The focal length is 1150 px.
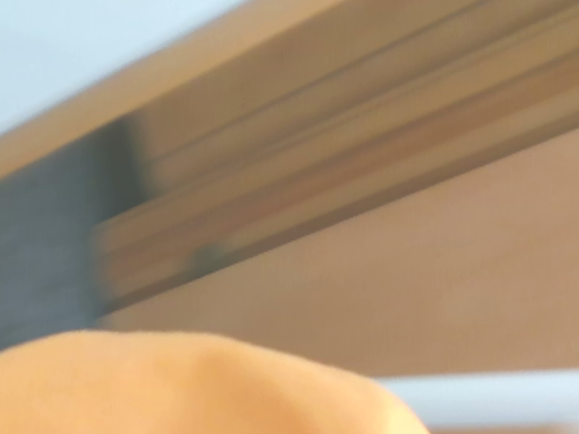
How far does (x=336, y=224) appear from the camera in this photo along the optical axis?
1880 mm

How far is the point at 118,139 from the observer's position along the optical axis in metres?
2.15

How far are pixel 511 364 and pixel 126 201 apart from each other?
31.43 inches

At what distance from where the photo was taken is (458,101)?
69.32 inches

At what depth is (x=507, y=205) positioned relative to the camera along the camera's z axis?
1713mm

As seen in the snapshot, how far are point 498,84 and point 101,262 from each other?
0.85 m

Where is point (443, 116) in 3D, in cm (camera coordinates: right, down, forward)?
(23.1, -15.1, 176.9)

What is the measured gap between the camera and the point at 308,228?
1.92 m

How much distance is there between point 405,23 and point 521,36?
19.1cm

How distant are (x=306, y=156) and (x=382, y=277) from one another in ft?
0.80

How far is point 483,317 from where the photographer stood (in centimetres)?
174.5

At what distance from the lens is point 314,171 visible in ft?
6.24

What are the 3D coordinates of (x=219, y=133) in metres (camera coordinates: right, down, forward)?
(-0.123, -0.146, 2.016)

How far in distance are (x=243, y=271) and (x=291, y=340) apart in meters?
0.15

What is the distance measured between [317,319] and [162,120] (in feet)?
1.58

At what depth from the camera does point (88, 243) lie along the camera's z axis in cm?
219.8

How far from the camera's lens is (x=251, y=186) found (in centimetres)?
197.7

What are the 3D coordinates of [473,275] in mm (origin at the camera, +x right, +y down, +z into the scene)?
(276, 89, 1748)
